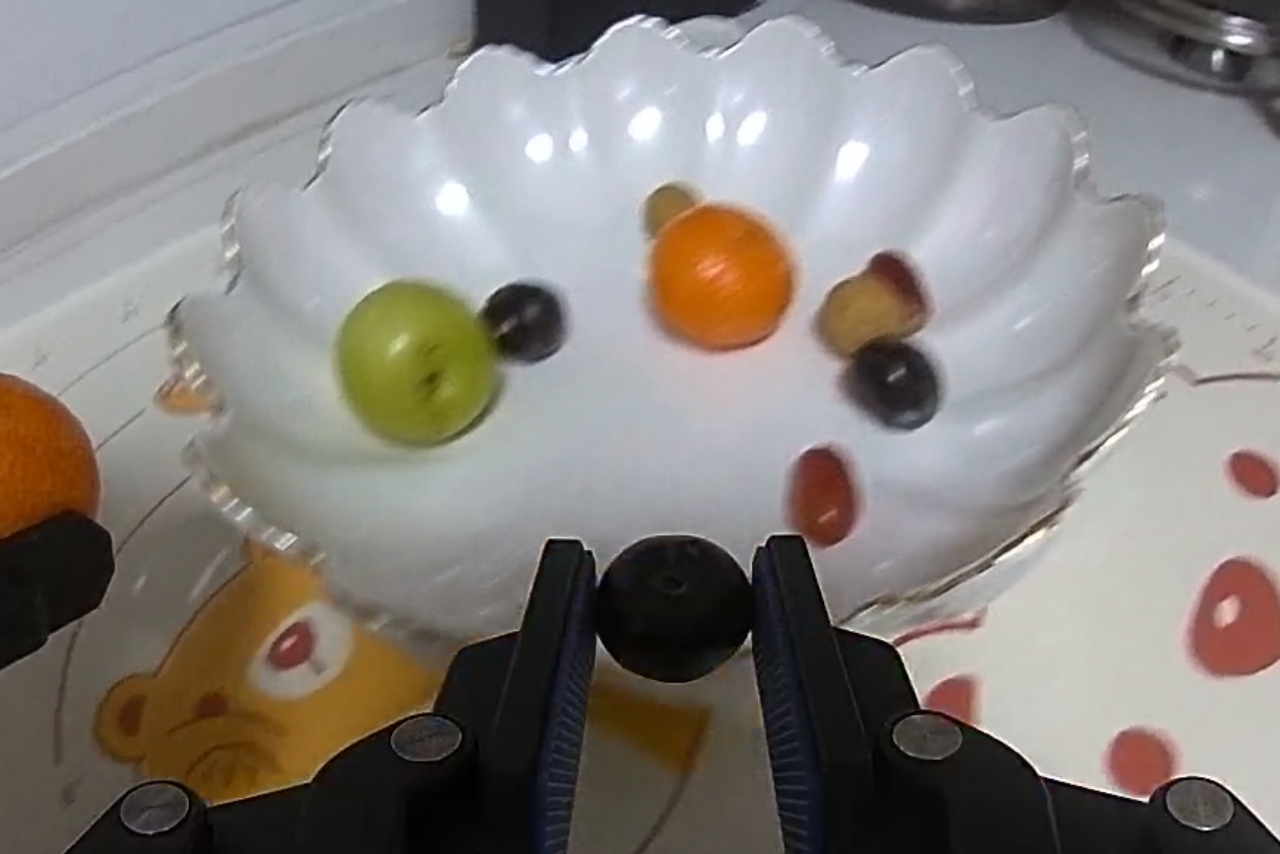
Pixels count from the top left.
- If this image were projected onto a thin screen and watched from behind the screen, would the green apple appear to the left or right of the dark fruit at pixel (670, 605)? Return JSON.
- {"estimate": "right"}
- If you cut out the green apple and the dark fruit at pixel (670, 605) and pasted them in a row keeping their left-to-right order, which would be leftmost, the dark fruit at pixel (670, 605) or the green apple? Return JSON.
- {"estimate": "the green apple"}
